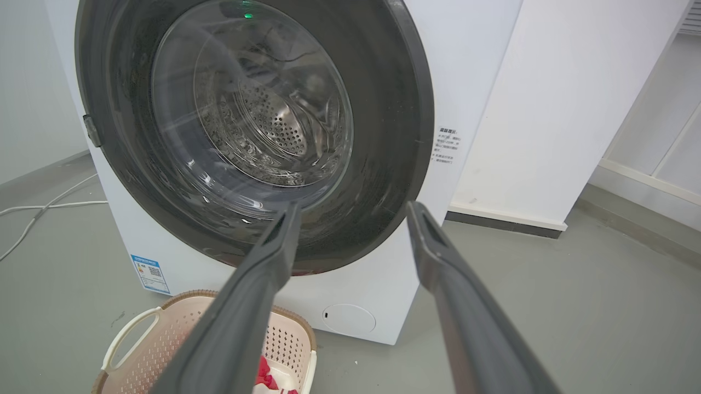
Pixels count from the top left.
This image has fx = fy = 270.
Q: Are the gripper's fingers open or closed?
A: The gripper is open.
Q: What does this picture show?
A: A gripper reaches toward the round door of a white front-loading washing machine, with a laundry basket on the grey floor below it.
Q: In this photo, does the spot at (x=528, y=328) lie less than 52 centimetres from the point the shot was taken from? (yes/no)
A: no
Q: Can you tell how far the spot at (x=141, y=122) is from the camera? (in cm) Just the number.
A: 39.0
Q: distance from camera to the white wall @ (x=547, y=109)? (in cm) Just the number.
A: 81.3
Q: Let me know the depth of the spot at (x=136, y=251). (in cm) Just the number.
A: 57.1
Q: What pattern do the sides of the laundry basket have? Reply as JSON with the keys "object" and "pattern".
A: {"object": "laundry basket", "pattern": "rows of small holes"}
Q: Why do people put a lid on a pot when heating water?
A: To make it boil faster.
